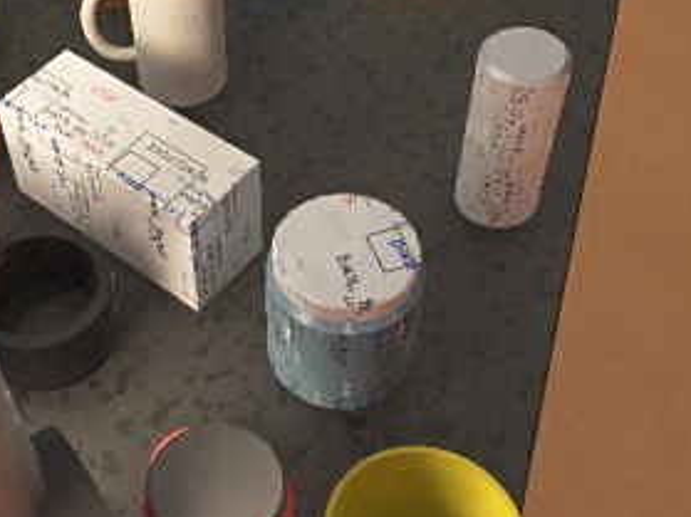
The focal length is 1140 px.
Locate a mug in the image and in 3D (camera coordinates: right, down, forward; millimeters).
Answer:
(169,18), at (-120, -165, 770)

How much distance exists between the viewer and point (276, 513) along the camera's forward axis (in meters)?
0.486

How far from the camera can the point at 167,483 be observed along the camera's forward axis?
491 mm

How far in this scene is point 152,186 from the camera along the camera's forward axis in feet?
2.207

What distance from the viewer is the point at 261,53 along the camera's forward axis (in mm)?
876

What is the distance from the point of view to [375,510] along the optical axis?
22.94 inches

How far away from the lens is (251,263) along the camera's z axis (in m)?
0.749

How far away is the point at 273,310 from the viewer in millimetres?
642
